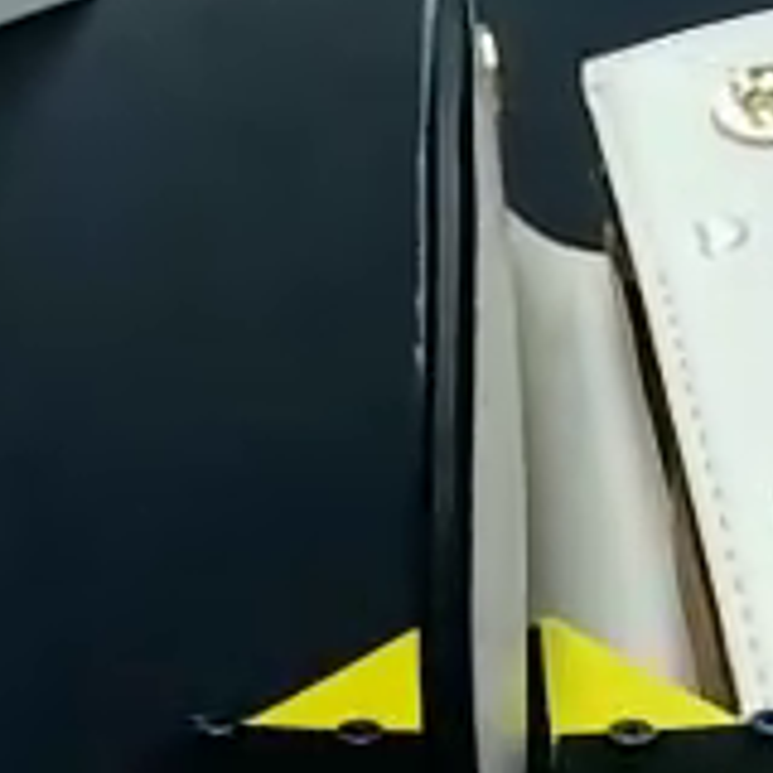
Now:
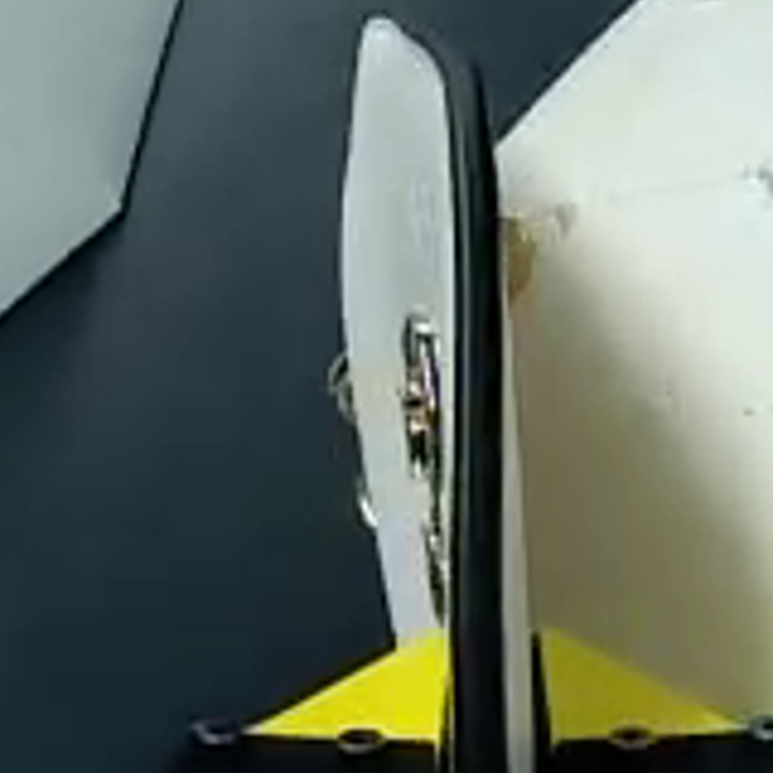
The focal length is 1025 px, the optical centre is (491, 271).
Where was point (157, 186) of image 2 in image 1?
out of view
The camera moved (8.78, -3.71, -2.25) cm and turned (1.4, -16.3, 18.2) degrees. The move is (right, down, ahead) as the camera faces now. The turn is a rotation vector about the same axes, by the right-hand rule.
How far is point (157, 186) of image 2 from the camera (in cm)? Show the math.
In image 1: out of view, so can't triangulate
Depth ~ 44.0 cm
